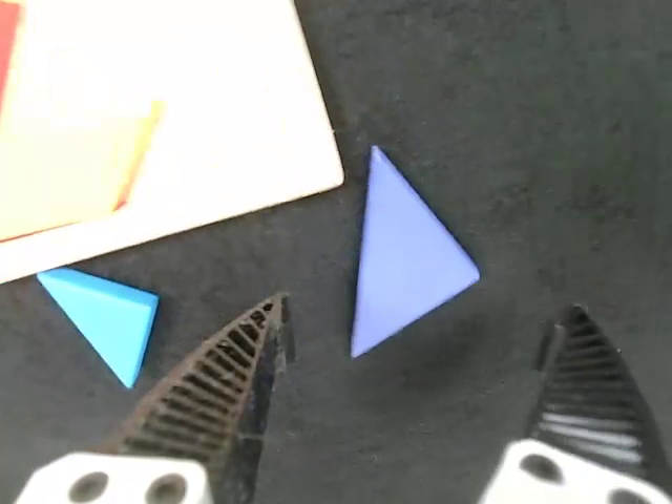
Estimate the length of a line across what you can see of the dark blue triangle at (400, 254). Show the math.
Real size: about 3.4 cm
Edges: (360, 251), (473, 262)
Size in the image = sqrt((473 - 360)^2 + (262 - 251)^2) = 114 px
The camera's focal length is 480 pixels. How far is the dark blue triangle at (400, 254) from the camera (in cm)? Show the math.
Depth = focal length * real size / size in the image = 480 * 3.4 / 114 = 14.3 cm
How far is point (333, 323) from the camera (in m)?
0.157
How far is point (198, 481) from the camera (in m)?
0.071
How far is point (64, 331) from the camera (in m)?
0.157
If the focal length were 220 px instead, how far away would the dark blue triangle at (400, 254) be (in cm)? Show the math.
Depth = focal length * real size / size in the image = 220 * 3.4 / 114 = 6.6 cm
